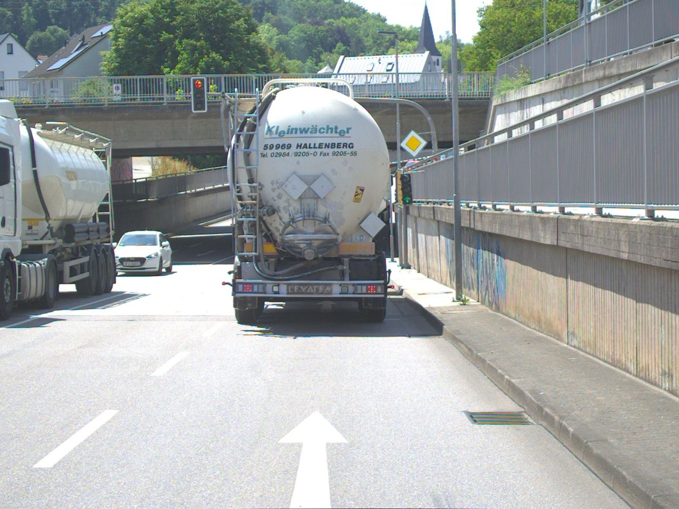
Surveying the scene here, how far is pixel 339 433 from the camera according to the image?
11.1m

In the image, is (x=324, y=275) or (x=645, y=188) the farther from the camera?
(x=324, y=275)

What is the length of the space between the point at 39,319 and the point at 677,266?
1579 centimetres

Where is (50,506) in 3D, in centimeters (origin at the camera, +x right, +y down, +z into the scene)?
(-160, 139, 808)

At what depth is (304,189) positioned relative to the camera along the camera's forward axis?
70.6 feet

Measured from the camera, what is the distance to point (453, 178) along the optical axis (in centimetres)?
3661

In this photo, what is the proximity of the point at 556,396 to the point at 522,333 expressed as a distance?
6981 millimetres

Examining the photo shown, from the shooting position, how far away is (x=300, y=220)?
71.1ft

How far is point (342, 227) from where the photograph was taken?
21.7m

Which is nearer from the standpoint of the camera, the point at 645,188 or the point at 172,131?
the point at 645,188

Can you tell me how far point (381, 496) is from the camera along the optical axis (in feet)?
27.7

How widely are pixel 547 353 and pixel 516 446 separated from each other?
6050 mm

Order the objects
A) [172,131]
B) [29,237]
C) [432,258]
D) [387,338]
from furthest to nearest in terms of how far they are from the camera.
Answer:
[172,131] → [432,258] → [29,237] → [387,338]

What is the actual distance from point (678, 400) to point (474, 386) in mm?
3216

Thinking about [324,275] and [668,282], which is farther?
[324,275]

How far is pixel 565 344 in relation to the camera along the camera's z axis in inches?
681

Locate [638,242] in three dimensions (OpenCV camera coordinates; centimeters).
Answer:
(263, -11, 1274)

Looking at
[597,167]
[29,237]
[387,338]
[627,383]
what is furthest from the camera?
[29,237]

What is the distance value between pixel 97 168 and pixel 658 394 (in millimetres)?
22725

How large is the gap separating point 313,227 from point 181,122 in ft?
137

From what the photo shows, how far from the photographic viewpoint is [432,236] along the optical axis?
45258 millimetres

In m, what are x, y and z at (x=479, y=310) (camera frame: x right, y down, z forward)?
(2.38, 0.95, 24.72)

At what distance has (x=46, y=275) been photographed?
27.4 meters
